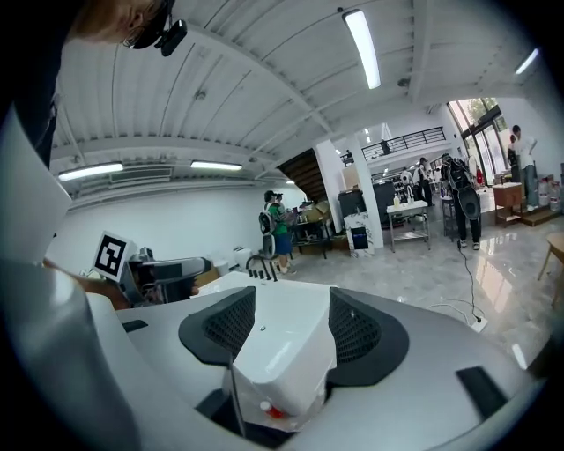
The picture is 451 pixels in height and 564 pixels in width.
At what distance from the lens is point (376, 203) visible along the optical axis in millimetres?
2594

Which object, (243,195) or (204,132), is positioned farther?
(243,195)

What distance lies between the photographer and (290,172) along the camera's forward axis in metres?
4.301

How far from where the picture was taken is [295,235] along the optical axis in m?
3.702

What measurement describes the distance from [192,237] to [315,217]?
124.95 inches

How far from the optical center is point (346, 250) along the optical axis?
2.890m

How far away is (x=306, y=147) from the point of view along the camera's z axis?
3.018m

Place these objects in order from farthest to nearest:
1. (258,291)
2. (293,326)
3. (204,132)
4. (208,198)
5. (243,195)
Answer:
(243,195) > (208,198) > (204,132) > (258,291) > (293,326)

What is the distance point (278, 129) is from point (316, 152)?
1.151m

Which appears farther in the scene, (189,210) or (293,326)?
(189,210)

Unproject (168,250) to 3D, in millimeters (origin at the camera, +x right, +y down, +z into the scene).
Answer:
(-2817, 604, 2449)

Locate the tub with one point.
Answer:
(282, 352)

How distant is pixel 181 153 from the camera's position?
2.046 metres

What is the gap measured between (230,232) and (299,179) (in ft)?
9.419

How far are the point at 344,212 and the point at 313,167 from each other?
181.2 cm

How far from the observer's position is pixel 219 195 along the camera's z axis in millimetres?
3734

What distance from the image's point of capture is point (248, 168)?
3.745m

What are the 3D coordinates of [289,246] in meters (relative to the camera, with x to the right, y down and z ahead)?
(-0.002, 0.395, 2.423)
